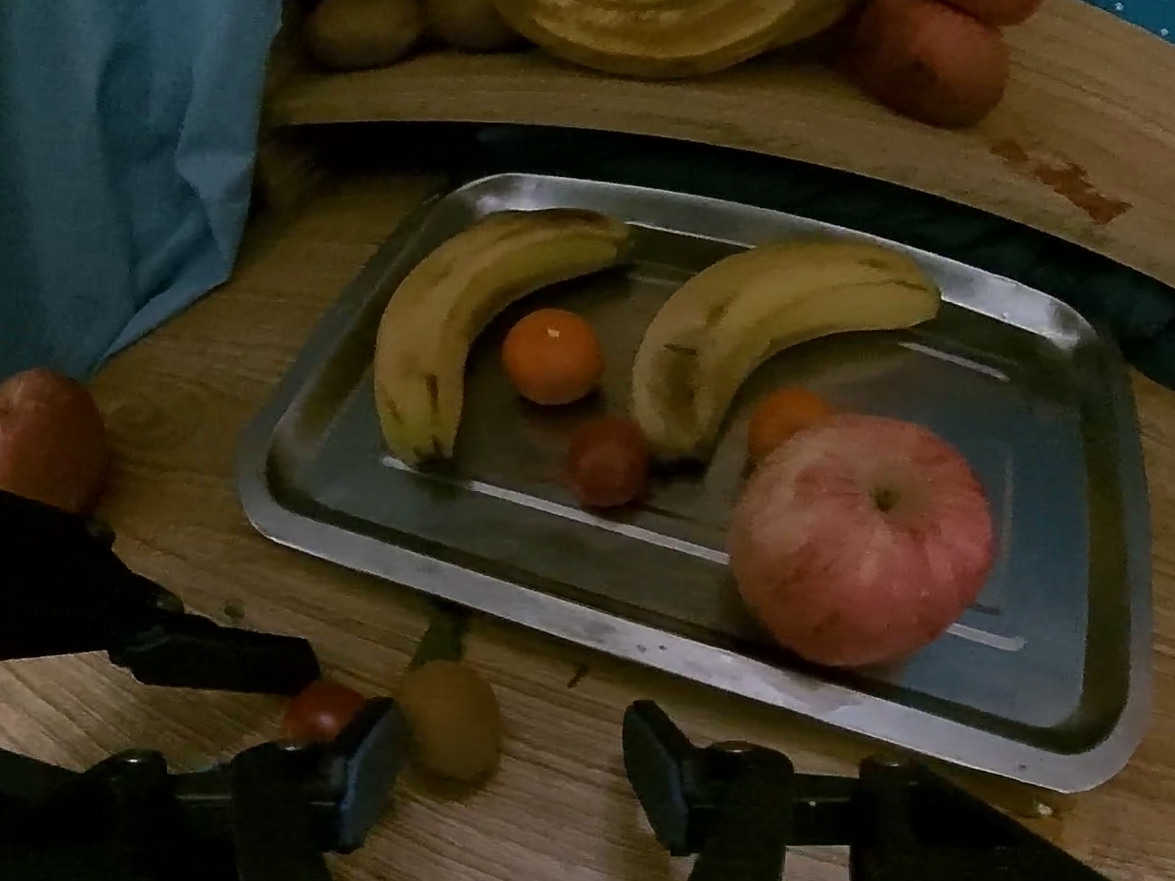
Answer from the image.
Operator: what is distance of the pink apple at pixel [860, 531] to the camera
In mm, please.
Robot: Its depth is about 140 mm.
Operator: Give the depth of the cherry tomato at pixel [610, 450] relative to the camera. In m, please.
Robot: It's 0.202 m away.
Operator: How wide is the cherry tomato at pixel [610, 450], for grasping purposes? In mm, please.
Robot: Best guess: 24 mm.
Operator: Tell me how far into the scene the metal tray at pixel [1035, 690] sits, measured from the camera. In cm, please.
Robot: About 16.1 cm.
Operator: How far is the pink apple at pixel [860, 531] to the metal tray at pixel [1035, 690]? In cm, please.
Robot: I get 9.0 cm.
